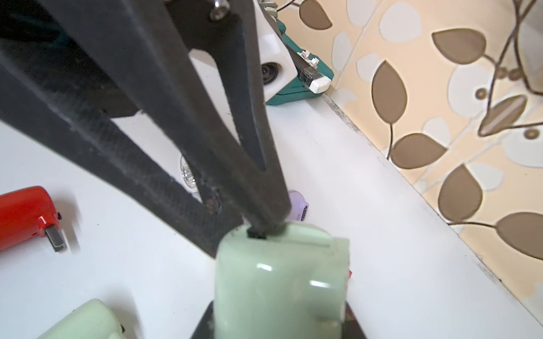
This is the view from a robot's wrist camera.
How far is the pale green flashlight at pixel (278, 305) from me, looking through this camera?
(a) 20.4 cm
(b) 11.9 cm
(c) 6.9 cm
c

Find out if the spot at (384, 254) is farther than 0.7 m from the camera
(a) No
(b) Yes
a

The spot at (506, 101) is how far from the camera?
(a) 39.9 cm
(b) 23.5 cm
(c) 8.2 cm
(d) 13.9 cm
a

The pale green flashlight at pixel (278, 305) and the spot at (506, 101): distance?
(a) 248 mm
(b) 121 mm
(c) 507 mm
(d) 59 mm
c

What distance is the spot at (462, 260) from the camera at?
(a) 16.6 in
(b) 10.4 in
a

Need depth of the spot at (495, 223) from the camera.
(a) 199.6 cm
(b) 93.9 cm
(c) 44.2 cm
c

